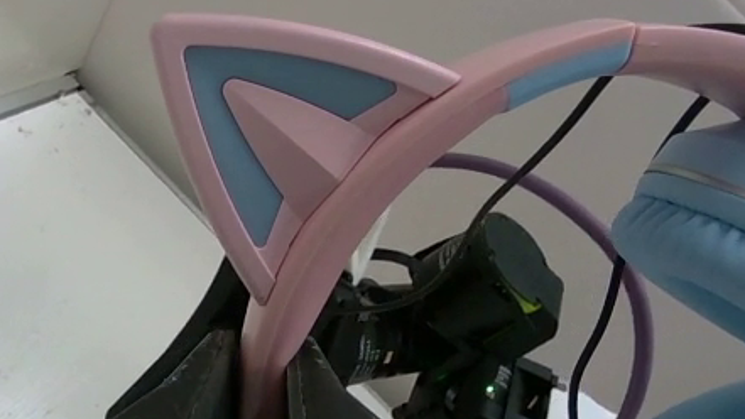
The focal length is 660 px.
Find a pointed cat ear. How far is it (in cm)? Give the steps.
Pixel: (277, 103)
Edges: (162, 19), (344, 176)
Apparent size = sqrt((344 - 162)^2 + (176 - 19)^2) = 240 px
Physical size ≈ 4.0 cm
Depth = focal length * physical size / apparent size = 660 * 4.0 / 240 = 11.0 cm
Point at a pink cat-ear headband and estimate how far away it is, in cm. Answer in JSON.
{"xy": [306, 125], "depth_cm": 11.4}
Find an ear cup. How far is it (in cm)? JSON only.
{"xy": [727, 223], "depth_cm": 12.8}
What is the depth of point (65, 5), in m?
0.747
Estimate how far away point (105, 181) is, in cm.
79.3
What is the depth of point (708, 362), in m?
0.658
